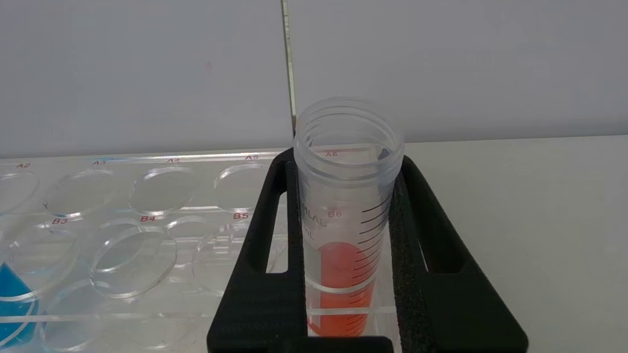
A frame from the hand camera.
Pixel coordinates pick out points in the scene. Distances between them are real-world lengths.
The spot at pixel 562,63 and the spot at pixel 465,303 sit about 28.3 centimetres from each other.
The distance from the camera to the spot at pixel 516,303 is 20.4 centimetres.
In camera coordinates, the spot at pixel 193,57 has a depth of 25.6 centimetres.
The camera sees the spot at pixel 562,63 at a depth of 27.6 centimetres.
